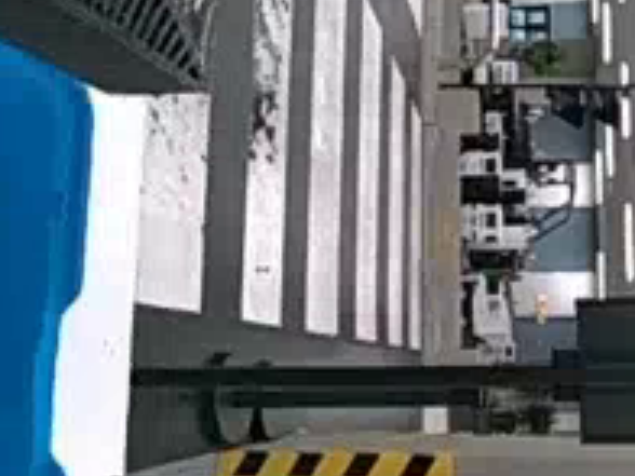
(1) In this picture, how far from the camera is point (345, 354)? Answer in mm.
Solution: 4046 millimetres
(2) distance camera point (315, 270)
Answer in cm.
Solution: 353.9 centimetres
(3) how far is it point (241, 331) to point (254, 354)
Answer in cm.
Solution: 17.0 centimetres
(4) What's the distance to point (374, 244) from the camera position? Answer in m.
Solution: 4.825 metres
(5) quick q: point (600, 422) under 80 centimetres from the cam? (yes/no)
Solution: No
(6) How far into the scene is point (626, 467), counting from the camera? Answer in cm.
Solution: 203.1 centimetres
